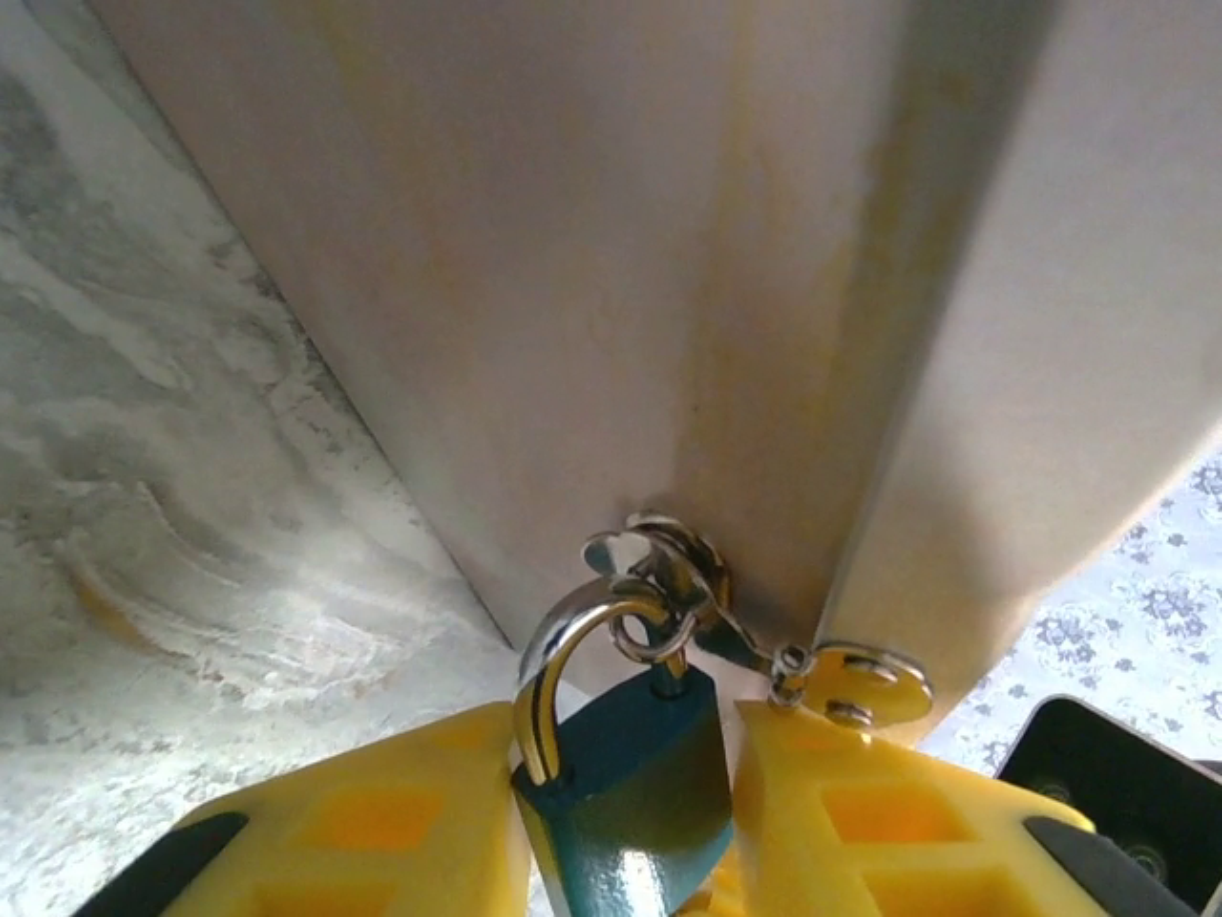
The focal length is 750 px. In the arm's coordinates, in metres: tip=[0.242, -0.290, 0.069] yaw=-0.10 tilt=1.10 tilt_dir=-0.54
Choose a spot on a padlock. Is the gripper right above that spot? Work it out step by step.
Padlock: at (640, 774)
Spot straight below the gripper: (630, 741)
Offset right in the picture ~ -0.006 m
Offset up in the picture ~ 0.009 m, after correcting for the viewing angle (in raw pixels, the point is below the landing spot)
Picture right, in the arm's axes = (cos(yaw), sin(yaw)) = (cos(-0.10), sin(-0.10)) = (0.995, -0.100)
Picture up, in the arm's axes = (-sin(yaw), cos(yaw)) = (0.100, 0.995)
Move = offset right * picture right + offset up * picture up = -0.006 * (0.995, -0.100) + 0.009 * (0.100, 0.995) = (-0.005, 0.010) m
Target = tip + move = (0.242, -0.290) + (-0.005, 0.010) = (0.237, -0.280) m
Length of the move = sqrt((-0.005)**2 + 0.010**2) = 0.011 m
Lined up (within 0.02 m)? 0.011 < 0.02, so yes
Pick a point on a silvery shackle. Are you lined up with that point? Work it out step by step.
Silvery shackle: at (554, 660)
Spot straight below the gripper: (630, 741)
Offset right in the picture ~ -0.003 m
Offset up in the picture ~ 0.019 m
Picture right, in the arm's axes = (cos(yaw), sin(yaw)) = (cos(-0.10), sin(-0.10)) = (0.995, -0.100)
Picture up, in the arm's axes = (-sin(yaw), cos(yaw)) = (0.100, 0.995)
Move = offset right * picture right + offset up * picture up = -0.003 * (0.995, -0.100) + 0.019 * (0.100, 0.995) = (-0.001, 0.019) m
Target = tip + move = (0.242, -0.290) + (-0.001, 0.019) = (0.241, -0.271) m
Length of the move = sqrt((-0.001)**2 + 0.019**2) = 0.019 m
Lined up (within 0.02 m)? 0.019 < 0.02, so yes
